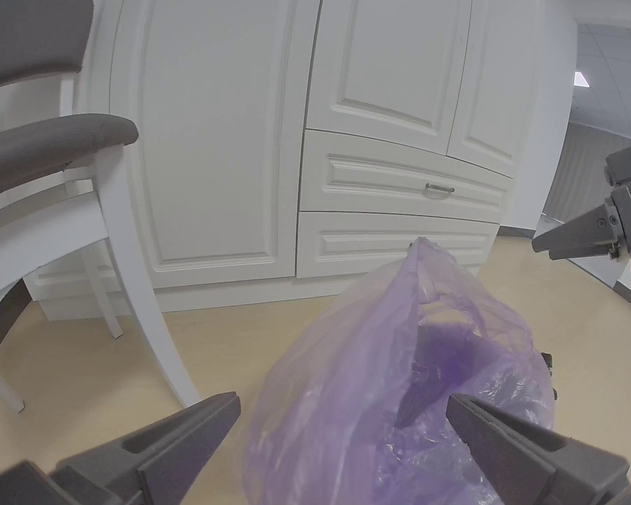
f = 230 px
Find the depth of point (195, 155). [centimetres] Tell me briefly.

The depth of point (195, 155) is 43.3 centimetres.

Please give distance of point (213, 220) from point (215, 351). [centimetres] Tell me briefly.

distance from point (213, 220) to point (215, 351) is roughly 29.0 centimetres

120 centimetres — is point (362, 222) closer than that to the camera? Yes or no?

yes

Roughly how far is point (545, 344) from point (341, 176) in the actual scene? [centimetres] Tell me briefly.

From point (545, 344) to point (341, 176) it is 83.1 centimetres.

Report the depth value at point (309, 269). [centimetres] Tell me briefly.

The distance between the lens and point (309, 269) is 61.9 centimetres.

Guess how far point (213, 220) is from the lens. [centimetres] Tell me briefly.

Point (213, 220) lies at roughly 50.0 centimetres from the camera.

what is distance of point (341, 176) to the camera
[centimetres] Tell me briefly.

Point (341, 176) has a depth from the camera of 52.9 centimetres.

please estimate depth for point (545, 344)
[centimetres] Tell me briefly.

In this image, the depth of point (545, 344) is roughly 49.6 centimetres.

